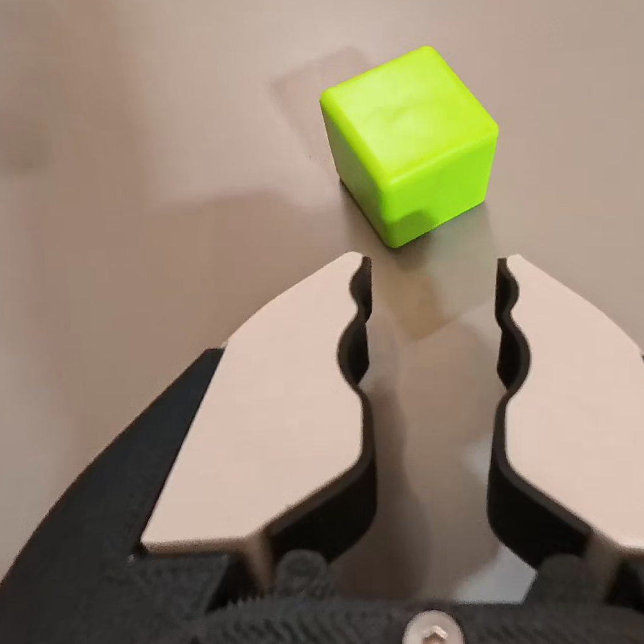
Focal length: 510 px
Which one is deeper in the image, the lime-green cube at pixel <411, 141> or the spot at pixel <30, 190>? The spot at pixel <30, 190> lies farther out.
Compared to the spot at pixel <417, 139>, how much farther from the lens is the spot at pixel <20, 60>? 9.5 cm farther.
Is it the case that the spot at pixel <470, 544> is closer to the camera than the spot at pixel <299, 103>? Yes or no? Yes
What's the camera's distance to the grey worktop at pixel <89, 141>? Roughly 21.8 cm from the viewpoint.
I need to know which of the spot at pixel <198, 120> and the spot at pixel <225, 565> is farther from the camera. The spot at pixel <198, 120> is deeper.
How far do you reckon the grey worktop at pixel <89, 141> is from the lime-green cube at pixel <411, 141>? Straight line: 13.5 cm.
